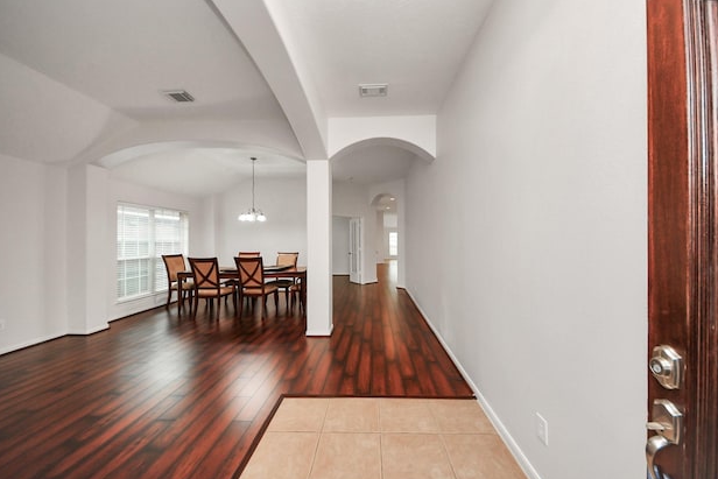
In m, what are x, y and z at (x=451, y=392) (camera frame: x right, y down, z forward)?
(0.76, 1.25, 2.46)

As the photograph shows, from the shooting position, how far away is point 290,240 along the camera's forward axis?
7.77 meters

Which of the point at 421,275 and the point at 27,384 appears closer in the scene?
the point at 27,384

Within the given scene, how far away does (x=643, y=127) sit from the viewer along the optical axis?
869 mm

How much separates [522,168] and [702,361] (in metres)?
1.21

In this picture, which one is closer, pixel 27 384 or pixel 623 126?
pixel 623 126

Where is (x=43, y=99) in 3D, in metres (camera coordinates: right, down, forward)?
(-3.10, -1.38, 2.98)

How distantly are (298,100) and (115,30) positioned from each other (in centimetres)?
133

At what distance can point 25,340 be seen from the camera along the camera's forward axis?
3662 millimetres

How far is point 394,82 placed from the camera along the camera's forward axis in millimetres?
2950

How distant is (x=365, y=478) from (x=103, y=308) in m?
4.60

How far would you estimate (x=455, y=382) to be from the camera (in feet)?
8.59

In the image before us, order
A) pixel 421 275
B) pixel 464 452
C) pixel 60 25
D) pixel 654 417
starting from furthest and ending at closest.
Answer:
pixel 421 275 > pixel 60 25 > pixel 464 452 > pixel 654 417

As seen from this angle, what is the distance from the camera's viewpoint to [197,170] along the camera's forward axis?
5.88 meters

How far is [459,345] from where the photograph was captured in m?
2.83

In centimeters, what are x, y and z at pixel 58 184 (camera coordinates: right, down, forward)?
(-398, -73, 403)

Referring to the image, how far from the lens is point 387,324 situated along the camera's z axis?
176 inches

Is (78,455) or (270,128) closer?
(78,455)

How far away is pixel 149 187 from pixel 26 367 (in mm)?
3443

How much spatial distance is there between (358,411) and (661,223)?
7.01ft

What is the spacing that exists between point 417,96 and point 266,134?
1.95 meters

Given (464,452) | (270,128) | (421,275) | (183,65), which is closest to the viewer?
(464,452)

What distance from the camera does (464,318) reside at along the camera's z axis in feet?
8.73
